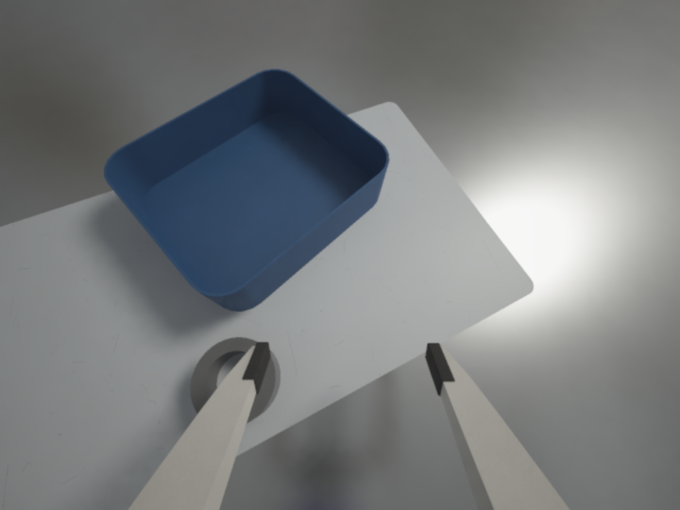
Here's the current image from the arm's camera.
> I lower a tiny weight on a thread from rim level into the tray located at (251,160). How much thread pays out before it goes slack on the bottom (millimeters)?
40
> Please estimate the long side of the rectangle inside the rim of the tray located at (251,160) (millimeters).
155
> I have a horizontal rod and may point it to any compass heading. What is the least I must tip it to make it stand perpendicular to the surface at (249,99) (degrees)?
0
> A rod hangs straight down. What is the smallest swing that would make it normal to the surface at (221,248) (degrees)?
0
